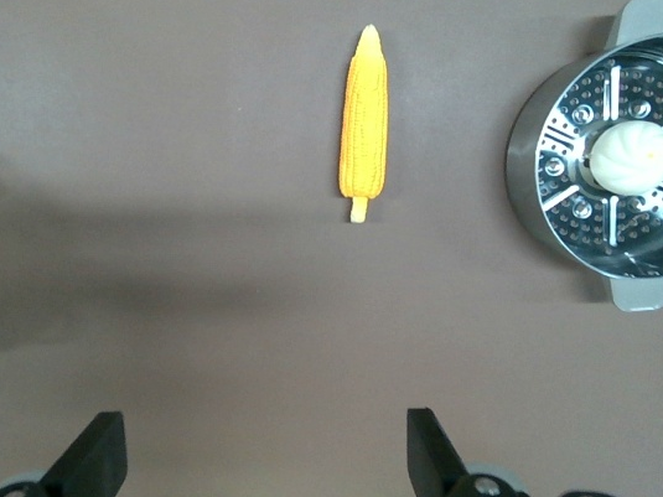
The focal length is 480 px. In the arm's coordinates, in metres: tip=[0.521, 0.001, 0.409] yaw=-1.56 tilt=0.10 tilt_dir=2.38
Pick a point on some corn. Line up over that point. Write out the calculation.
Corn: pixel (363, 138)
Going straight down, the gripper lands at: (310, 229)
Error right in the picture: about 0.058 m
Error up in the picture: about 0.103 m
Picture right, in the arm's axes = (cos(yaw), sin(yaw)) = (cos(-1.56), sin(-1.56)) = (0.011, -1.000)
Picture up, in the arm's axes = (-sin(yaw), cos(yaw)) = (1.000, 0.011)
Move = error right * picture right + error up * picture up = 0.058 * (0.011, -1.000) + 0.103 * (1.000, 0.011) = (0.104, -0.057) m
New position = tip + move = (0.521, 0.001) + (0.104, -0.057) = (0.625, -0.056) m
Length of the move = sqrt(0.104^2 + (-0.057)^2) = 0.119 m
Lined up before the move (within 0.02 m)? 0.119 >= 0.02, so no
